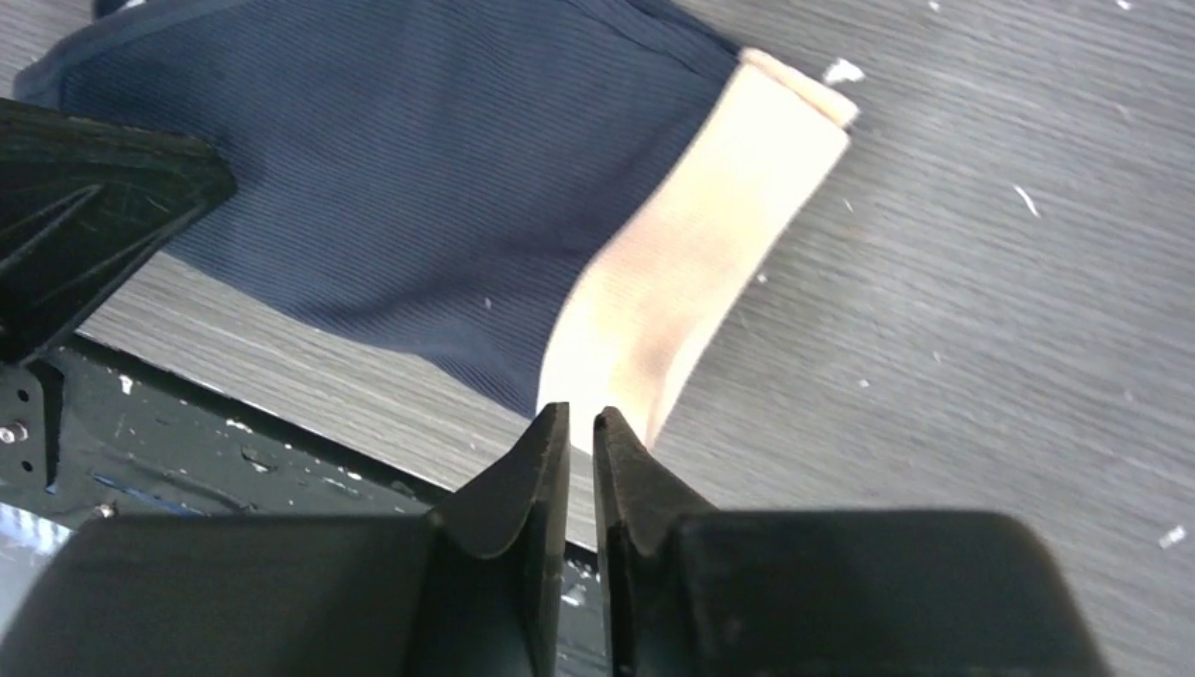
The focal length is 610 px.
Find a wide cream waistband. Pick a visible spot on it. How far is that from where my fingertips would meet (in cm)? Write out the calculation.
Where the fingertips would meet: pixel (577, 420), depth ≈ 14.9 cm
Wide cream waistband: pixel (661, 282), depth ≈ 18.6 cm
Forward = object depth - fingertip depth = 18.6 - 14.9 = 3.7 cm
Right of the fingertips ≈ 2.5 cm
Down from the fingertips ≈ -3.7 cm
Distance = √(forward² + right² + down²) = √(3.7² + 2.5² + (-3.7)²) = 5.8 cm
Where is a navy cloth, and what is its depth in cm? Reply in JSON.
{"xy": [450, 134], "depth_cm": 19.2}
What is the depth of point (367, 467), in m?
0.258
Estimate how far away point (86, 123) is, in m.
0.161
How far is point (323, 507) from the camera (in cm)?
27.0
